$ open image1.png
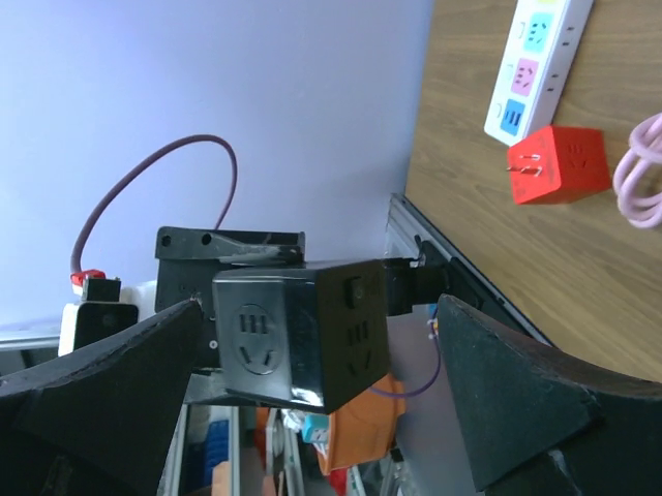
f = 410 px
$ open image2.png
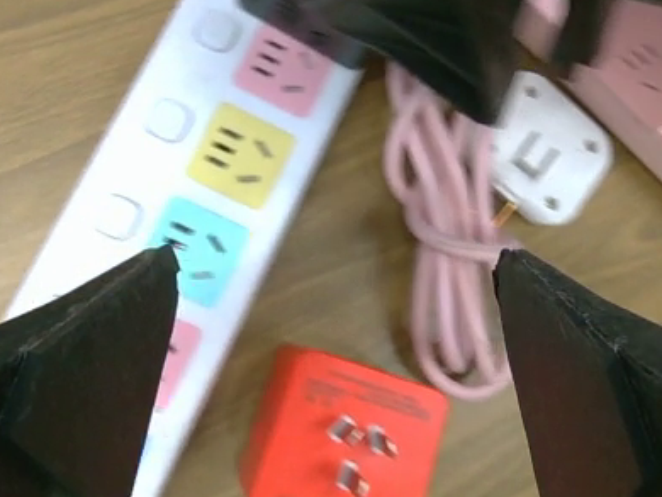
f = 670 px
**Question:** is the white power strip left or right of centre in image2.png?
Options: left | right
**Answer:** left

